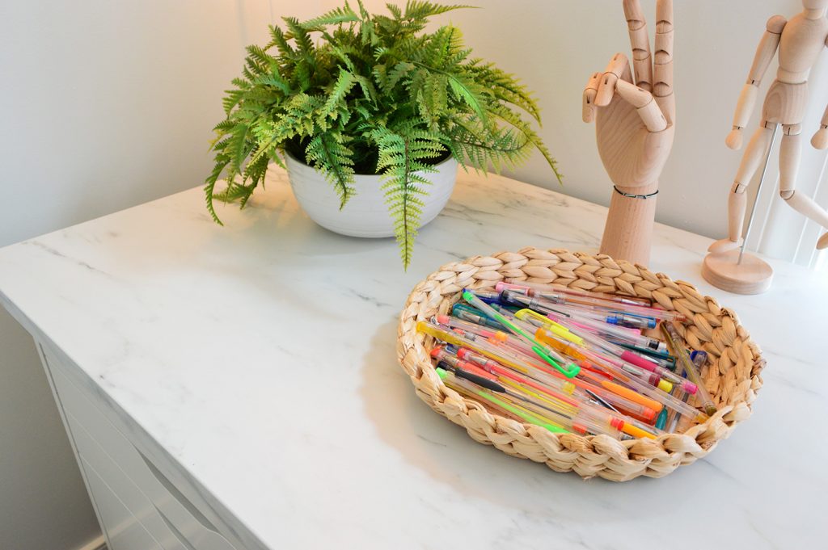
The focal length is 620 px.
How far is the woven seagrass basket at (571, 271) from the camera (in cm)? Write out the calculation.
Edge pixels: (405, 303), (752, 414)
True size parallel to the image plane: about 32.0 cm
Size in pixels = sqrt((752 - 405)^2 + (414 - 303)^2) = 364 px
Depth = focal length * true size / size in pixels = 620 * 32.0 / 364 = 54.5 cm
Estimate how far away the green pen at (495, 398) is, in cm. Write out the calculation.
Edge pixels: (435, 371), (569, 433)
True size parallel to the image plane: about 12.5 cm
Size in pixels = sqrt((569 - 435)^2 + (433 - 371)^2) = 148 px
Depth = focal length * true size / size in pixels = 620 * 12.5 / 148 = 52.4 cm
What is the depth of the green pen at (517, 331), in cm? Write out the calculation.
Edge pixels: (462, 294), (577, 375)
True size parallel to the image plane: about 13.8 cm
Size in pixels = sqrt((577 - 462)^2 + (375 - 294)^2) = 141 px
Depth = focal length * true size / size in pixels = 620 * 13.8 / 141 = 60.7 cm
